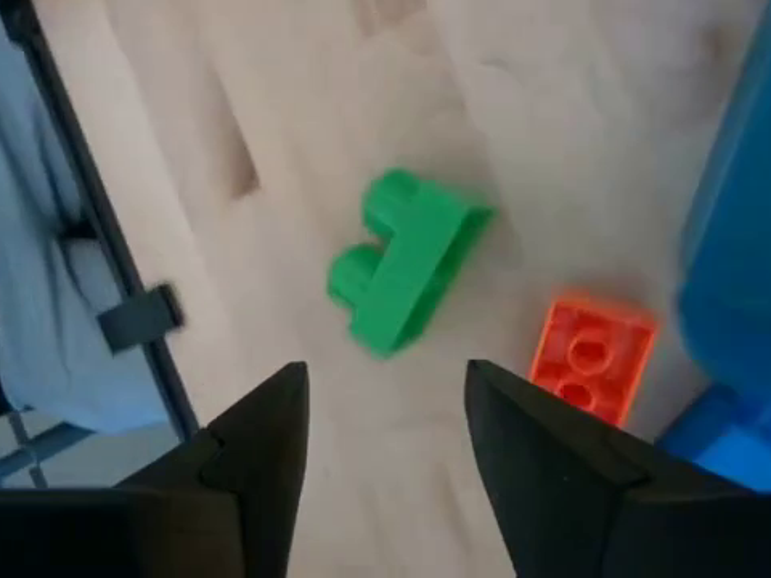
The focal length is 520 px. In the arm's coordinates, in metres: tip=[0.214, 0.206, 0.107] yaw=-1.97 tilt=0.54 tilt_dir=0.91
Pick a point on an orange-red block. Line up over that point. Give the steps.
Orange-red block: pixel (595, 358)
Spot straight below the gripper: (498, 287)
Gap right in the image ≈ 0.036 m
Gap up in the image ≈ -0.016 m
Image right, in the arm's axes = (cos(yaw), sin(yaw)) = (cos(-1.97), sin(-1.97)) = (-0.389, -0.921)
Image up, in the arm's axes = (-sin(yaw), cos(yaw)) = (0.921, -0.389)
Move = gap right * image right + gap up * image up = 0.036 * (-0.389, -0.921) + (-0.016) * (0.921, -0.389) = (-0.029, -0.027) m
Goal = tip + move = (0.214, 0.206) + (-0.029, -0.027) = (0.185, 0.179) m
Distance to move = sqrt((-0.029)^2 + (-0.027)^2) = 0.040 m
Lined up to begin with (within 0.02 m)? 0.040 >= 0.02, so no
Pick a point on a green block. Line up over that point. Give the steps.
Green block: pixel (405, 273)
Spot straight below the gripper: (498, 287)
Gap right in the image ≈ -0.025 m
Gap up in the image ≈ 0.009 m
Image right, in the arm's axes = (cos(yaw), sin(yaw)) = (cos(-1.97), sin(-1.97)) = (-0.389, -0.921)
Image up, in the arm's axes = (-sin(yaw), cos(yaw)) = (0.921, -0.389)
Move = gap right * image right + gap up * image up = -0.025 * (-0.389, -0.921) + 0.009 * (0.921, -0.389) = (0.018, 0.020) m
Goal = tip + move = (0.214, 0.206) + (0.018, 0.020) = (0.232, 0.226) m
Distance to move = sqrt(0.018^2 + 0.020^2) = 0.027 m
Lined up to begin with (within 0.02 m)? 0.027 >= 0.02, so no
